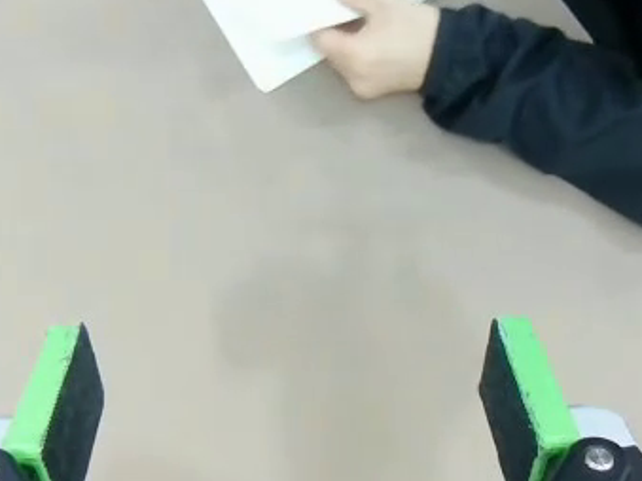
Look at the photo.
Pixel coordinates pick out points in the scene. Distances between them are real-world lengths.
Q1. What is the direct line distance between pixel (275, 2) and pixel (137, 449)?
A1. 362 mm

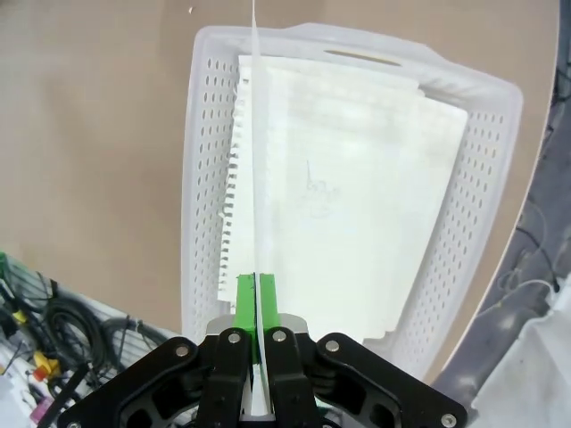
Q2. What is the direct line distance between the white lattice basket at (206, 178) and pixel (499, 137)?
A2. 210 mm

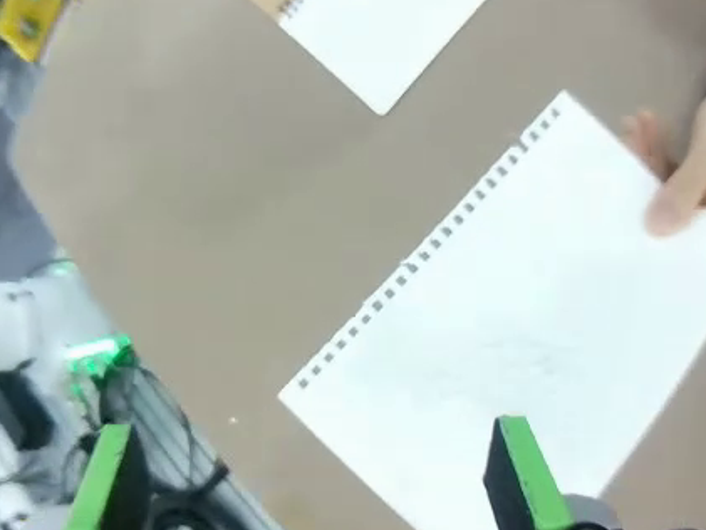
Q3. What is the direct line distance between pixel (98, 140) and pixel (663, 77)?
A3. 562 mm

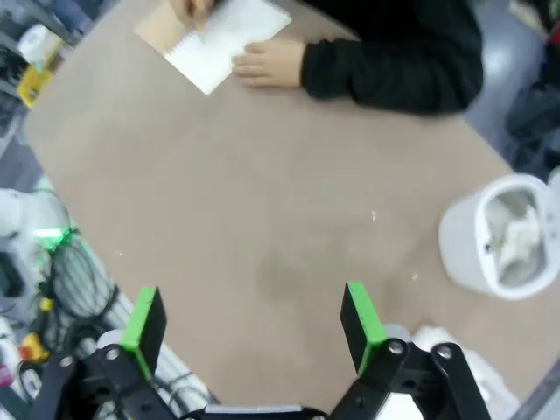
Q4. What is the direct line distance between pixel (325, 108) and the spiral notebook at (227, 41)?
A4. 225 mm

